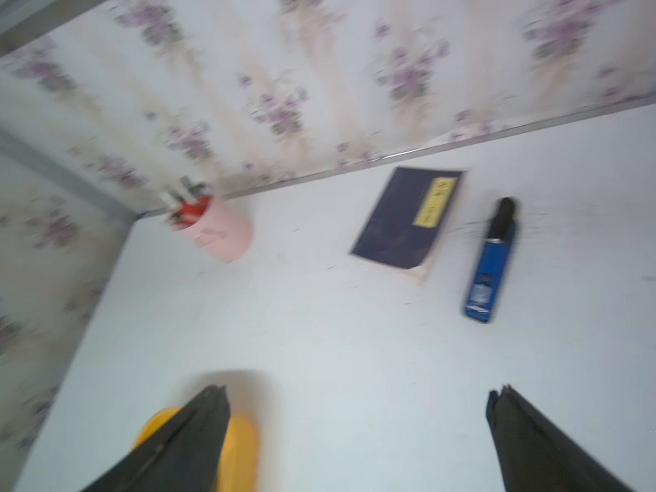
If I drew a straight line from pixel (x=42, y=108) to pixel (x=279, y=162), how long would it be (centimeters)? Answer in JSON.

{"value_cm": 43.4}

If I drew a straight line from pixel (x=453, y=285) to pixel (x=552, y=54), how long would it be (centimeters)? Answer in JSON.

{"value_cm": 36.1}

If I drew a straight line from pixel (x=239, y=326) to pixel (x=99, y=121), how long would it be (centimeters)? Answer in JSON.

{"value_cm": 46.6}

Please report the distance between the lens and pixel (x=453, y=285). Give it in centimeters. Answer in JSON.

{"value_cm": 37.8}

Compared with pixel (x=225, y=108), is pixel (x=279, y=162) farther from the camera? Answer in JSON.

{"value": true}

